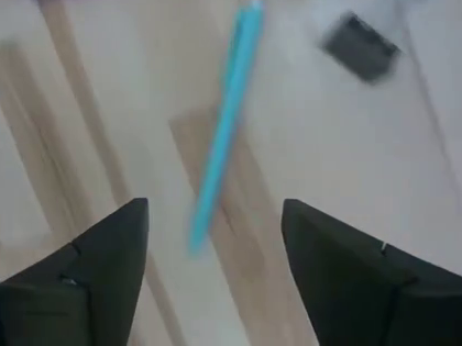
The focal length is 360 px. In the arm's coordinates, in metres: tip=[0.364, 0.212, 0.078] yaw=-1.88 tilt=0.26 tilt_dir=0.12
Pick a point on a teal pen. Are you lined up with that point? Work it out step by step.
Teal pen: pixel (224, 115)
Where the gripper would land: (219, 164)
Error right in the picture ≈ 0.002 m
Error up in the picture ≈ 0.027 m
Picture right, in the arm's axes = (cos(yaw), sin(yaw)) = (cos(-1.88), sin(-1.88)) = (-0.304, -0.953)
Picture up, in the arm's axes = (-sin(yaw), cos(yaw)) = (0.953, -0.304)
Move = error right · picture right + error up · picture up = 0.002 · (-0.304, -0.953) + 0.027 · (0.953, -0.304) = (0.025, -0.010) m
Goal = tip + move = (0.364, 0.212) + (0.025, -0.010) = (0.389, 0.202) m
Length of the move = √(0.025² + (-0.010)²) = 0.027 m
Lined up (within 0.02 m)? 0.027 ≥ 0.02, so no
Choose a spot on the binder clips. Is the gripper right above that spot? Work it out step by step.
Binder clips: pixel (360, 43)
Where the gripper would land: (219, 164)
Error right in the picture ≈ 0.070 m
Error up in the picture ≈ 0.064 m
Picture right, in the arm's axes = (cos(yaw), sin(yaw)) = (cos(-1.88), sin(-1.88)) = (-0.304, -0.953)
Picture up, in the arm's axes = (-sin(yaw), cos(yaw)) = (0.953, -0.304)
Move = error right · picture right + error up · picture up = 0.070 · (-0.304, -0.953) + 0.064 · (0.953, -0.304) = (0.040, -0.086) m
Goal = tip + move = (0.364, 0.212) + (0.040, -0.086) = (0.404, 0.126) m
Length of the move = √(0.040² + (-0.086)²) = 0.095 m
Lined up (within 0.02 m)? 0.095 ≥ 0.02, so no
